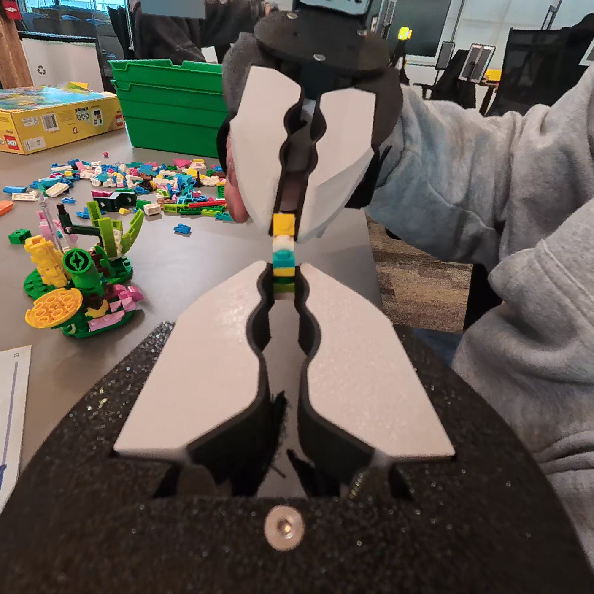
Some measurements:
> Tell which is farther away: the grey sleeve located at [533, 193] or the yellow box located at [15, 119].
A: the grey sleeve
B: the yellow box
B
> Find the distance between point [51, 5] and the camera.
A: 650.5 centimetres
B: 435.8 centimetres
C: 971.0 centimetres
D: 1449.3 centimetres
B
> Let me check the distance from the yellow box located at [15, 119] to the grey sleeve located at [533, 193].
A: 66.1 centimetres
B: 118.9 centimetres
A
> From where this photo was taken, how far away is point [286, 52]?
A: 24.9 centimetres
B: 16.9 centimetres
B
> How much distance separates the camera from point [171, 138]?
A: 38.3 centimetres
B: 57.7 centimetres
B
> Which one is closer to the lens, point [123, 42] or point [390, 394], in this image?
A: point [123, 42]
B: point [390, 394]
B
> Work out how far point [284, 384] is from the camera's viewpoint.
A: 4.8 centimetres
B: 10.1 centimetres
C: 44.4 centimetres
D: 21.1 centimetres
D
